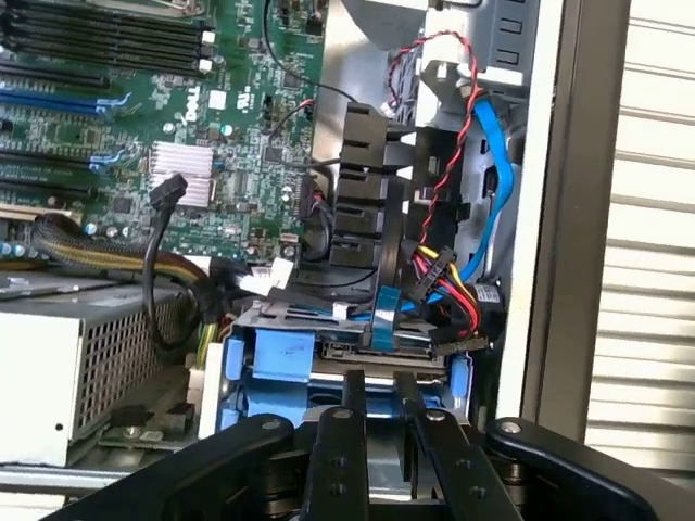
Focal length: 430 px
Q1. How far into the scene is pixel (483, 493), counting from the camera? Give it in inches. Answer in JSON.
A1. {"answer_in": 3.0}

Q2. How far into the scene is pixel (640, 290), counting from the camera? Give it in inches. Answer in JSON.
A2. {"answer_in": 15.5}

Q3. How far into the scene is pixel (197, 230), counting from the camera? Give it in inches. Answer in JSON.
A3. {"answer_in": 12.9}

Q4. How far into the scene is pixel (61, 286), counting from the camera? Give it in inches. Answer in JSON.
A4. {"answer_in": 9.6}

